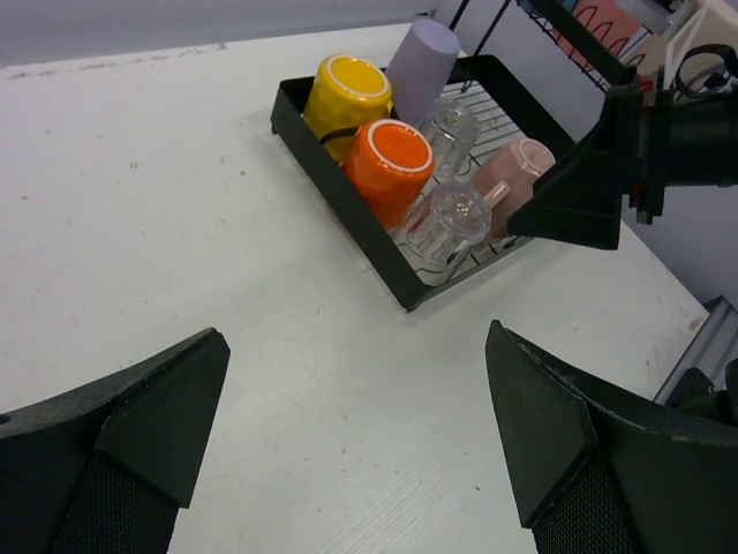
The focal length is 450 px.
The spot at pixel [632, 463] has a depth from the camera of 72 mm.
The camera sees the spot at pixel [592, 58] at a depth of 415 mm.
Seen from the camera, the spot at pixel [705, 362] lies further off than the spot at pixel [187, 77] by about 90 mm.
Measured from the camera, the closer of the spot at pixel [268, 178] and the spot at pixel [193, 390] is the spot at pixel [193, 390].
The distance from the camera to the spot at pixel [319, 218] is 507 mm.
